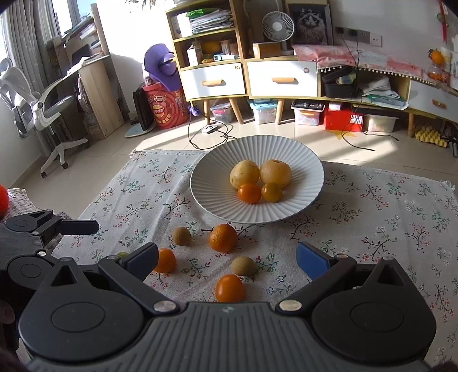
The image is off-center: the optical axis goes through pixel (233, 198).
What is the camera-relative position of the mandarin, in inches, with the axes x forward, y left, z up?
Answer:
[10.2, 0.2, -2.1]
